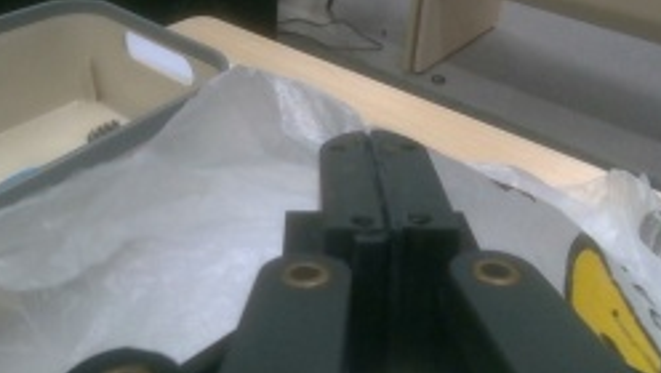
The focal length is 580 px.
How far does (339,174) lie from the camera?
0.098 m

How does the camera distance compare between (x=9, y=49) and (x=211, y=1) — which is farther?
(x=211, y=1)

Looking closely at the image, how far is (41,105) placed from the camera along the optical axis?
45.8 centimetres

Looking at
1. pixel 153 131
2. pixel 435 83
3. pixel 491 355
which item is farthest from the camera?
pixel 435 83

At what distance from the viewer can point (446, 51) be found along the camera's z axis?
2.042m

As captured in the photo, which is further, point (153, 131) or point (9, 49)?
point (9, 49)

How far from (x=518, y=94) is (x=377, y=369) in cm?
194.2

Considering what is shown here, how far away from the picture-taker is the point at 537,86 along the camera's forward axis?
194.5 centimetres

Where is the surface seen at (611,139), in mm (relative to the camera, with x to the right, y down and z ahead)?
(830, -140, 1720)

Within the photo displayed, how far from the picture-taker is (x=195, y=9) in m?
1.458

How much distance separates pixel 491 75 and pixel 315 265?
202.7cm

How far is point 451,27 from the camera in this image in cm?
198.4

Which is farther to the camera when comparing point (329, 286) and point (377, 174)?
point (377, 174)

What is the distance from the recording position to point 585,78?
2.005 m

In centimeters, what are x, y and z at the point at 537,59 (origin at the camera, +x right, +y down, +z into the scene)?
(75.0, -46.2, 209.1)

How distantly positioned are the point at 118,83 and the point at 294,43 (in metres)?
1.664

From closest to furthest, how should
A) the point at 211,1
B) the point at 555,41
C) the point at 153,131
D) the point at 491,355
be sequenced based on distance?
the point at 491,355
the point at 153,131
the point at 211,1
the point at 555,41

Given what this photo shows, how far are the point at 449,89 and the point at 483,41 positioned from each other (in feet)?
1.378

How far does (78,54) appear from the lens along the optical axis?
460 millimetres

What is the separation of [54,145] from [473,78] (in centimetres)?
171.6

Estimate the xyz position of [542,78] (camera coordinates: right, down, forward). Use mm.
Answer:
(730, -374, 1989)

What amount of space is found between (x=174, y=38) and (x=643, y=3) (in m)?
1.397

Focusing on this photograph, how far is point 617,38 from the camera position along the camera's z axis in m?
2.271
